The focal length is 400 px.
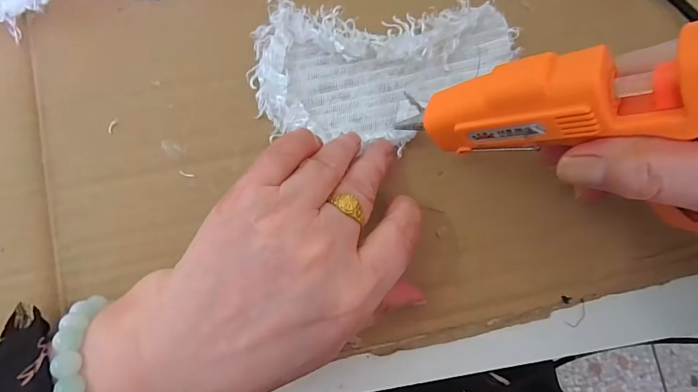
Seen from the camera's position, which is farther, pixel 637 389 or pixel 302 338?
pixel 637 389

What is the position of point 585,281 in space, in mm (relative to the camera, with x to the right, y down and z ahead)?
(130, 47, 226)

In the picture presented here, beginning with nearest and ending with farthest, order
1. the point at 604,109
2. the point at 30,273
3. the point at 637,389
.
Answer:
1. the point at 604,109
2. the point at 30,273
3. the point at 637,389

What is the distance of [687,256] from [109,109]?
0.330 m

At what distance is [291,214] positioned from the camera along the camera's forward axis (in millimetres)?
151

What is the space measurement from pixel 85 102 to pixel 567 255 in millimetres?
278

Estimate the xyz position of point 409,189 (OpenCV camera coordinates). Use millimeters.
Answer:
(33, -4, 220)

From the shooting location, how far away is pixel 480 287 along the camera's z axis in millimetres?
217

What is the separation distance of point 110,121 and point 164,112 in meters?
0.029

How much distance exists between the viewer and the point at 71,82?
0.714 feet

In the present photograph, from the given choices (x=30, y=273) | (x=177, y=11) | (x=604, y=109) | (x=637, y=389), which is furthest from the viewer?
(x=637, y=389)

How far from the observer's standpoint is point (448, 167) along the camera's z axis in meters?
0.222

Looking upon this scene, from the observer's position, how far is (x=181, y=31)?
0.744ft

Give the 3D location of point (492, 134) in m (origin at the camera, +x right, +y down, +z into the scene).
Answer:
(0.061, -0.026, 0.173)

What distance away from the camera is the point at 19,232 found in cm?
20.1

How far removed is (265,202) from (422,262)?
9.8 cm

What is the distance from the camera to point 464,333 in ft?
0.706

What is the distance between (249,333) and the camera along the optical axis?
146mm

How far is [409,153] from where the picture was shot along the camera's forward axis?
222 millimetres

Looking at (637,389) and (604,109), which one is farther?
(637,389)

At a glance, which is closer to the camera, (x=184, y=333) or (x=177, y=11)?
(x=184, y=333)

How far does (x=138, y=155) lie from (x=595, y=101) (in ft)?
0.687
